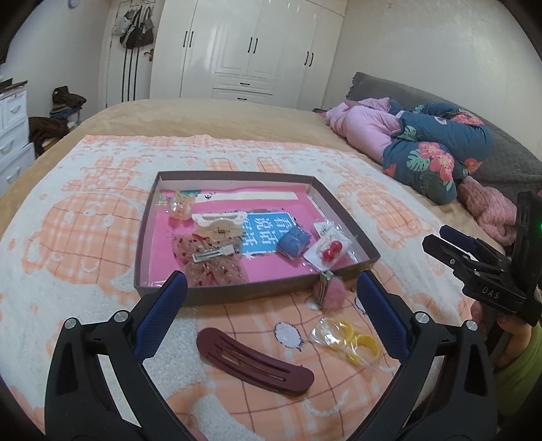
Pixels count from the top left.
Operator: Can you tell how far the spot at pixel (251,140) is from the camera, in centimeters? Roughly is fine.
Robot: 65 cm
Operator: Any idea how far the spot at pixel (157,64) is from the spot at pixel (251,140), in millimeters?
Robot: 2227 mm
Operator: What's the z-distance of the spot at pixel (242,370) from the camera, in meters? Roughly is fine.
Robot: 0.14 m
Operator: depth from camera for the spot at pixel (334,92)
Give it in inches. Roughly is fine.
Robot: 95 in
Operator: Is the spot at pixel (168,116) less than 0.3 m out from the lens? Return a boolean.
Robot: false
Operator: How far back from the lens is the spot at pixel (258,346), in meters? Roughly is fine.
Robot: 0.17 m
